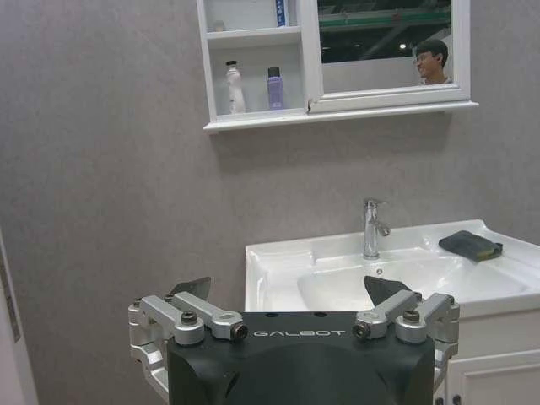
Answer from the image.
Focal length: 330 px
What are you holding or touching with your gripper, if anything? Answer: Nothing.
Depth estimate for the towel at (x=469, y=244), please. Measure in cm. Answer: 92.6 cm from the camera.
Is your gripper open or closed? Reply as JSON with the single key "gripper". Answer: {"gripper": "open"}
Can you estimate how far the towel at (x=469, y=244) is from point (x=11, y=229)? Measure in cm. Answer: I get 133.1 cm.
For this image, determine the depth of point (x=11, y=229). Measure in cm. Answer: Looks like 98.1 cm.
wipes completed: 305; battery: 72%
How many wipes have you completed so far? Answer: 305 wipes
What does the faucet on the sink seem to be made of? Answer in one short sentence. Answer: The faucet seems to be made of shiny, chrome-like metal.
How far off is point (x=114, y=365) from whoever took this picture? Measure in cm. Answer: About 107.0 cm from the camera.
